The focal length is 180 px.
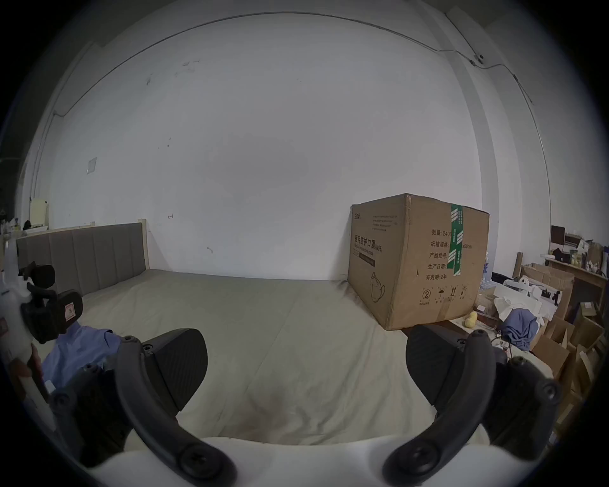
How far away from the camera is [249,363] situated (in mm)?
396

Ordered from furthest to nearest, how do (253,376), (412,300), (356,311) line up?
(356,311) > (412,300) > (253,376)

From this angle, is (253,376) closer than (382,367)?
Yes

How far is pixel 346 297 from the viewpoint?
0.880 m

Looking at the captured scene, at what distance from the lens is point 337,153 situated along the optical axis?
106.5cm

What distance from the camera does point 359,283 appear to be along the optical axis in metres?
0.928

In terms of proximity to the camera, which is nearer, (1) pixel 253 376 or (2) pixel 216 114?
(1) pixel 253 376

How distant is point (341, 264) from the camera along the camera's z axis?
3.833 ft

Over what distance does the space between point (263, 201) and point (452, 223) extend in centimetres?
100.0

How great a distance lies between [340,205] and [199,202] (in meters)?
0.929

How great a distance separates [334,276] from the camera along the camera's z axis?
117.5cm

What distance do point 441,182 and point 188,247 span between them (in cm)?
196.0

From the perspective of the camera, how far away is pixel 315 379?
36.1 cm

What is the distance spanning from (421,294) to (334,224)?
0.693 meters

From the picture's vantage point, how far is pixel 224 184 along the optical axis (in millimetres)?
1052

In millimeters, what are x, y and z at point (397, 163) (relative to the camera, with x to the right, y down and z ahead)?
(658, -568, 1087)

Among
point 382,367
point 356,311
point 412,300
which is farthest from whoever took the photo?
point 356,311

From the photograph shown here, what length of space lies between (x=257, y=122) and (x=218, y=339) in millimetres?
1230

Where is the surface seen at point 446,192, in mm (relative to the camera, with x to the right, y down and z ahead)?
(1152, -415, 1129)

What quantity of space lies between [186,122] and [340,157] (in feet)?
3.800

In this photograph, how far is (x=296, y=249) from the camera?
1137 millimetres

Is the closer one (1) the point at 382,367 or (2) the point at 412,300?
(1) the point at 382,367

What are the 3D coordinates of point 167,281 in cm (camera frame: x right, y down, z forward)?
(-82.7, 22.6, 88.0)
